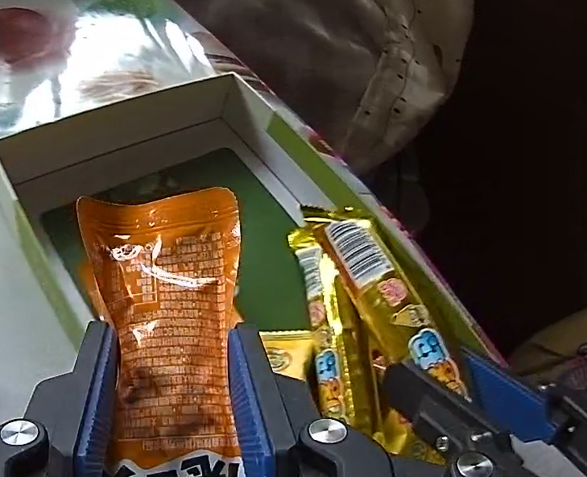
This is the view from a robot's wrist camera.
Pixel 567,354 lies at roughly 77.8 cm from the camera.
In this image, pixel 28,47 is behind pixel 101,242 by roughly 15.7 cm.
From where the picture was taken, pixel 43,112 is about 25.7 cm away.
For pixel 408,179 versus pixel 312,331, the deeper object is pixel 408,179.
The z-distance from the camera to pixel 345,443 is 8.3 cm.
